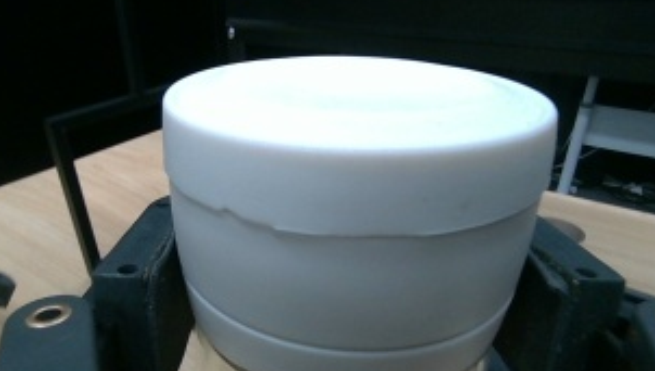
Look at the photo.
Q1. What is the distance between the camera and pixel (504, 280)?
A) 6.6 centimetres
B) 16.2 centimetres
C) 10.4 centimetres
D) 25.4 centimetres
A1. A

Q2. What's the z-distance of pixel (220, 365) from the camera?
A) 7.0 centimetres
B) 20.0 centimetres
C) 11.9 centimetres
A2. A

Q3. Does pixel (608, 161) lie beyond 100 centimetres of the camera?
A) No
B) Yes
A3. B

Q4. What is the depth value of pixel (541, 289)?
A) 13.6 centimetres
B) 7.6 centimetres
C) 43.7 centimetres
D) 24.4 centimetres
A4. B

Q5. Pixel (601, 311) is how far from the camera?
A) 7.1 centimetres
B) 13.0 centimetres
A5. A

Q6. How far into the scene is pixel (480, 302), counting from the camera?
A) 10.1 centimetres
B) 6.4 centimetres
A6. B

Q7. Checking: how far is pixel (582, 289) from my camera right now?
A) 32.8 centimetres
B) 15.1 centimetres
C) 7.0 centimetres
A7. C

